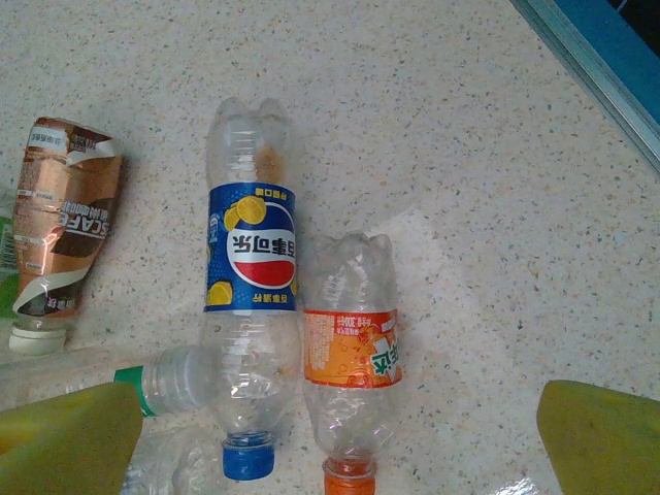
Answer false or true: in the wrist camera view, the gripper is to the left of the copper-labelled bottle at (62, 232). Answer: false
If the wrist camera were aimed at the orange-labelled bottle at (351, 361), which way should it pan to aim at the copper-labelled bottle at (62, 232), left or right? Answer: left
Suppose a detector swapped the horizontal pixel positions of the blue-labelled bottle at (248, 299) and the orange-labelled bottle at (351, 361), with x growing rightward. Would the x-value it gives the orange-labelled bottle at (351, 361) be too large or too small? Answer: too small
